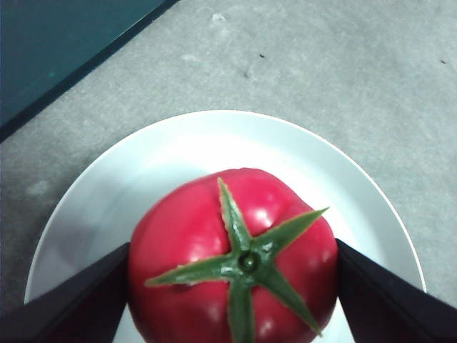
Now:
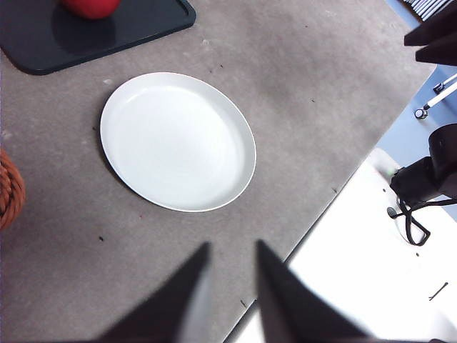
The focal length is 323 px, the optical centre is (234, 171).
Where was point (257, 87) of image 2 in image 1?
[340, 73]
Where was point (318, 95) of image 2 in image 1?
[445, 47]
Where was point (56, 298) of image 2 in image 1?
out of view
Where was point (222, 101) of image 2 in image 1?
[293, 137]
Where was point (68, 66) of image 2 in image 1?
out of view
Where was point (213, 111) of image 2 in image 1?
[281, 164]
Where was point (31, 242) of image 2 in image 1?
out of view
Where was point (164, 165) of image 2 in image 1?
out of view
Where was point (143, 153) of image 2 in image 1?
out of view
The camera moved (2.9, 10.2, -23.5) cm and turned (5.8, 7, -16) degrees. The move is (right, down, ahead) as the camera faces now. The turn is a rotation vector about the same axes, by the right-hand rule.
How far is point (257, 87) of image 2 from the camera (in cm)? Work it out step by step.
In image 1: (340, 73)
Lens distortion: small
Without the rotation = (340, 73) rotated by (-5.8, -7, 16) degrees = (314, 136)
Disparity in x = 314 - 257 = 57 px
Pixels from centre = 314 - 234 = 80 px
Depth = (focal length * move right - pixels from centre * move ahead) / disparity = (323 * 2.9 - 80 * (-23.5)) / 57 = (936.7 - (-1880)) / 57 = 2816.7 / 57 = 49.4 cm
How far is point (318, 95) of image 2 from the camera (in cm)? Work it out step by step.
In image 1: (445, 47)
Lens distortion: small
Without the rotation = (445, 47) rotated by (-5.8, -7, 16) degrees = (408, 141)
Disparity in x = 408 - 318 = 90 px
Pixels from centre = 408 - 234 = 174 px
Depth = (focal length * move right - pixels from centre * move ahead) / disparity = (323 * 2.9 - 174 * (-23.5)) / 90 = (936.7 - (-4089)) / 90 = 5025.7 / 90 = 55.8 cm
